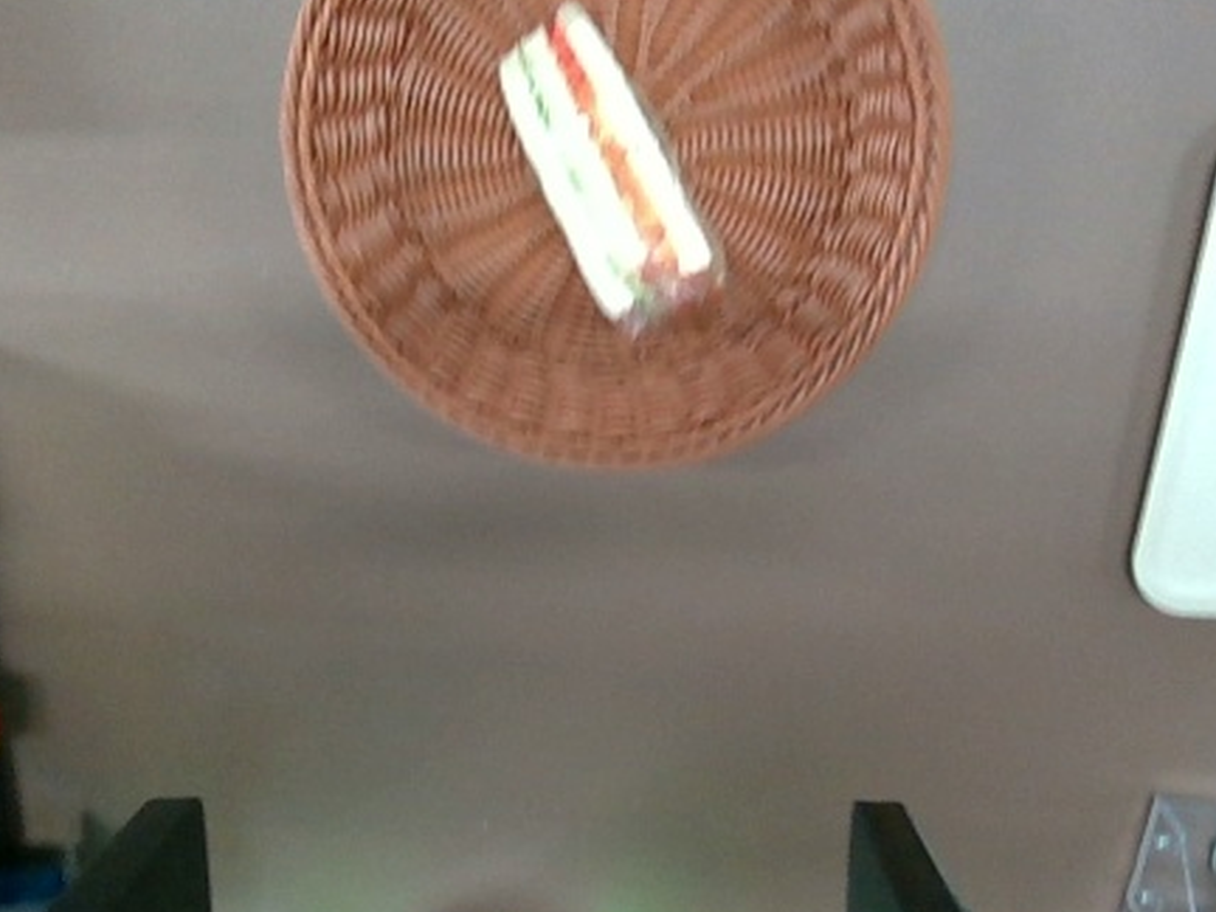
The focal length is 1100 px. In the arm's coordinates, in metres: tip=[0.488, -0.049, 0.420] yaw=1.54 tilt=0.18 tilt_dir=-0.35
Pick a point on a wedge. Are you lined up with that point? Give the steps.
Wedge: at (612, 164)
Spot straight below the gripper: (635, 298)
Error right in the image ≈ -0.005 m
Error up in the image ≈ 0.073 m
Image right, in the arm's axes = (cos(yaw), sin(yaw)) = (cos(1.54), sin(1.54)) = (0.031, 1.000)
Image up, in the arm's axes = (-sin(yaw), cos(yaw)) = (-1.000, 0.031)
Move = error right * image right + error up * image up = -0.005 * (0.031, 1.000) + 0.073 * (-1.000, 0.031) = (-0.073, -0.003) m
New position = tip + move = (0.488, -0.049) + (-0.073, -0.003) = (0.415, -0.052) m
Distance to move = sqrt((-0.073)^2 + (-0.003)^2) = 0.073 m
Lined up (within 0.02 m)? 0.073 >= 0.02, so no
